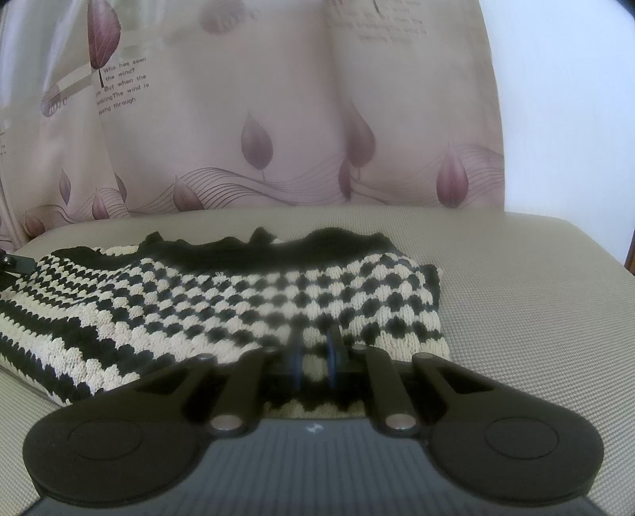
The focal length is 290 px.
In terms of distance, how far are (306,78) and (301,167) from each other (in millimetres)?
138

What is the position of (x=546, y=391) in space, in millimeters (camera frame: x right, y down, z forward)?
(152, 85, 133)

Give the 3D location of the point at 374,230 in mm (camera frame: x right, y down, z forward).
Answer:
(75, -38, 363)

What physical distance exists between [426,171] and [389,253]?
0.269 m

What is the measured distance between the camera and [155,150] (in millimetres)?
422

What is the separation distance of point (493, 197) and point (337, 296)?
1.277 feet

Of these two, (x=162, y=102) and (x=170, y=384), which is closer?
(x=170, y=384)

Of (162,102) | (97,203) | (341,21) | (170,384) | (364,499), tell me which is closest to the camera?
(364,499)

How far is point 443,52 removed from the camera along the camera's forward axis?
0.995 feet

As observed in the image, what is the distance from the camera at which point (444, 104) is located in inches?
13.50

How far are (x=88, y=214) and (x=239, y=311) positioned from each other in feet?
2.015

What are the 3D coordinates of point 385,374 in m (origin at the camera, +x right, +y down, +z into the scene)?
(0.019, 0.030, 0.073)

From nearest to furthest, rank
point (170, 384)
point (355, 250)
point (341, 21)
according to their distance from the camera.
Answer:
point (170, 384) < point (355, 250) < point (341, 21)

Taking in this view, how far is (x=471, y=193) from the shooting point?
0.410m

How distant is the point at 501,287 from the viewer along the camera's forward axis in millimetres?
241

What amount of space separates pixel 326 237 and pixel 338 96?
0.849ft

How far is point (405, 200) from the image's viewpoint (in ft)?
1.388

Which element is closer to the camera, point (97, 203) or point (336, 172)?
point (336, 172)

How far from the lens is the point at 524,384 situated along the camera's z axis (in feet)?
0.478

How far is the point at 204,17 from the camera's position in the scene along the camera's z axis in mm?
316

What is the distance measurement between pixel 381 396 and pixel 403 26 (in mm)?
420

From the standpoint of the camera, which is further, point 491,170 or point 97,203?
point 97,203

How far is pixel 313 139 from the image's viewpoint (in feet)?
1.345
